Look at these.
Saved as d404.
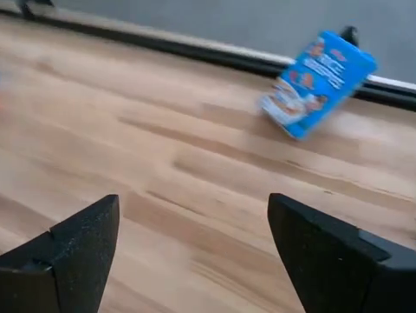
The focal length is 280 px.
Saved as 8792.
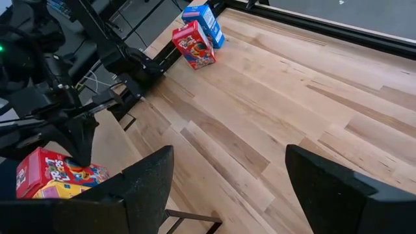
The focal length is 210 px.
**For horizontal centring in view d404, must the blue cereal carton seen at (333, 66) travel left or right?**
Left.

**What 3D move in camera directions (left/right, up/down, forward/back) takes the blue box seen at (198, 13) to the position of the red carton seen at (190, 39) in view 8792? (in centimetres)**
2.2 cm left, then 6.8 cm down, then 0.1 cm forward.

